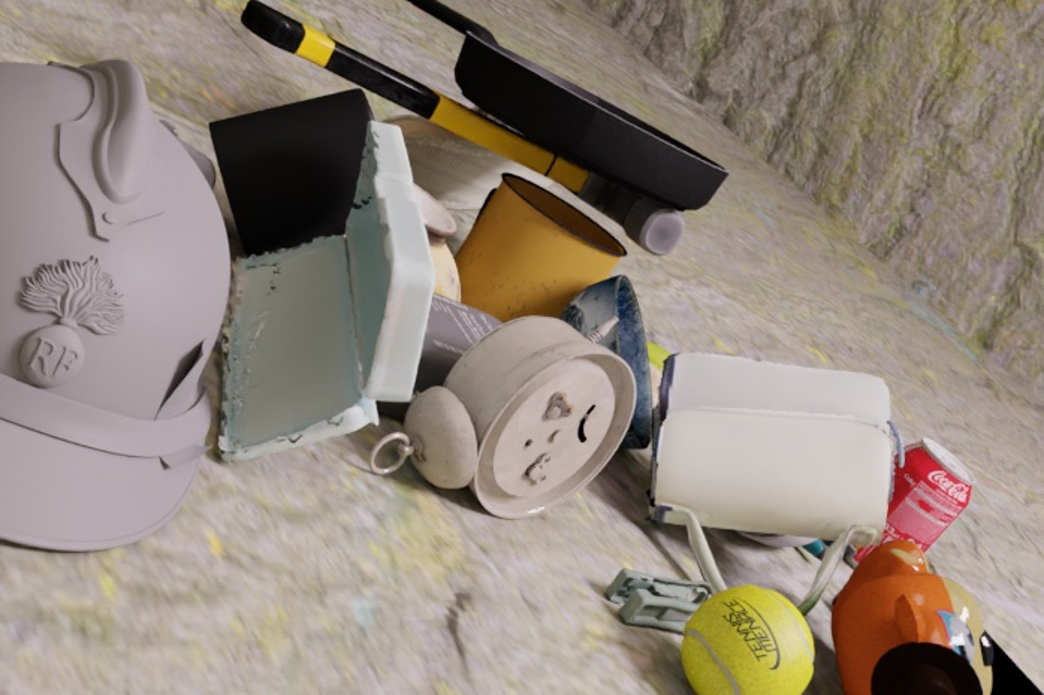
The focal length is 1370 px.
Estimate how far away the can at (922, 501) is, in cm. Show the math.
Endpoints: (945, 448), (919, 548)
Actual size ≈ 7.9 cm
Size in pixels = √((945 − 919)² + (548 − 448)²) = 103 px
Distance from the camera = focal length × actual size / size in pixels = 1370 × 7.9 / 103 = 105.1 cm
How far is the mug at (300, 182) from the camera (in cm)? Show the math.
Endpoints: (213, 151), (372, 114)
Actual size ≈ 9.2 cm
Size in pixels = √((372 − 213)² + (151 − 114)²) = 163 px
Distance from the camera = focal length × actual size / size in pixels = 1370 × 9.2 / 163 = 77.3 cm
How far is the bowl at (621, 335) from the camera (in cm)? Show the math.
Endpoints: (579, 291), (650, 442)
Actual size ≈ 10.9 cm
Size in pixels = √((650 − 579)² + (442 − 291)²) = 167 px
Distance from the camera = focal length × actual size / size in pixels = 1370 × 10.9 / 167 = 89.4 cm
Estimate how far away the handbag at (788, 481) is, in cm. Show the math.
Endpoints: (803, 367), (803, 610)
Actual size ≈ 14.7 cm
Size in pixels = 610 − 367 = 243 px
Distance from the camera = focal length × actual size / size in pixels = 1370 × 14.7 / 243 = 82.9 cm
